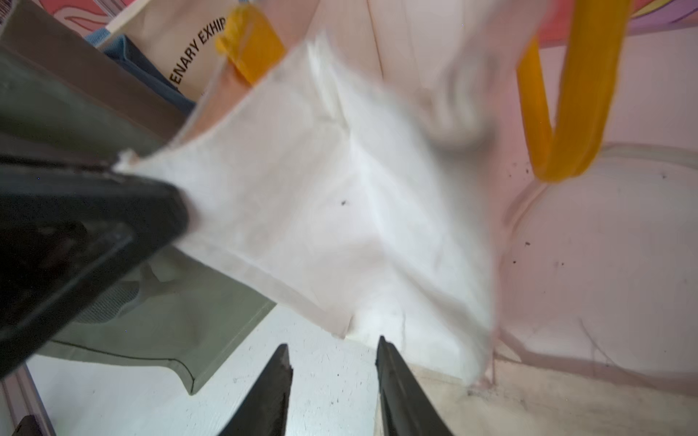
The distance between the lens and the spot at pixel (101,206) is 7.2 centimetres.
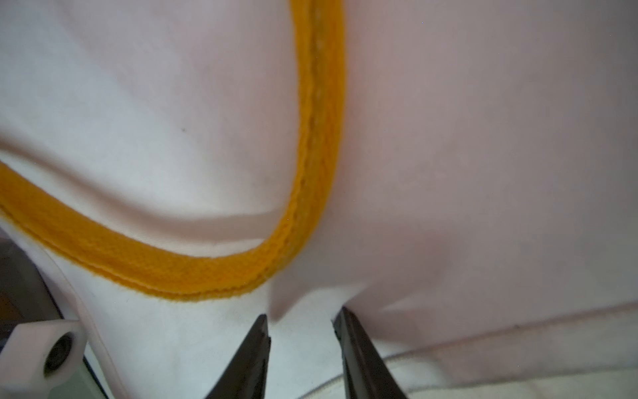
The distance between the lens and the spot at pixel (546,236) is 6.1 centimetres.
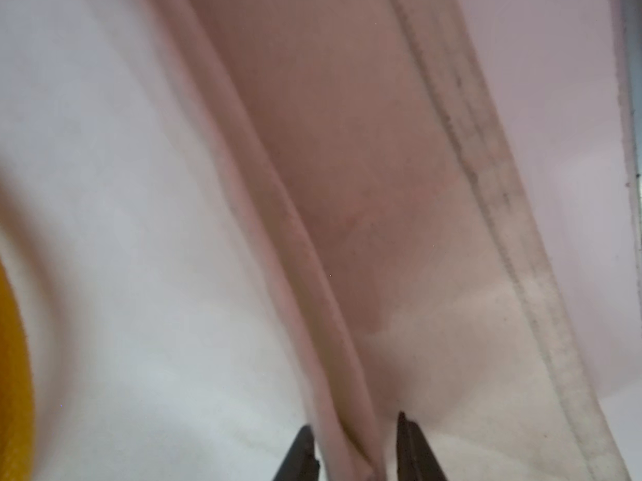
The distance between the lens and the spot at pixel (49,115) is 8.2 centimetres.
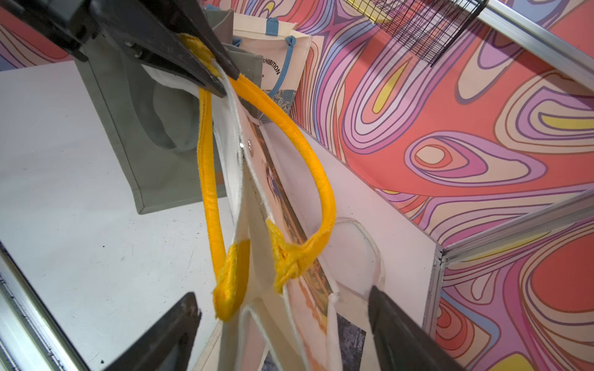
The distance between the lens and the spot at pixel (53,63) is 55.1 centimetres.
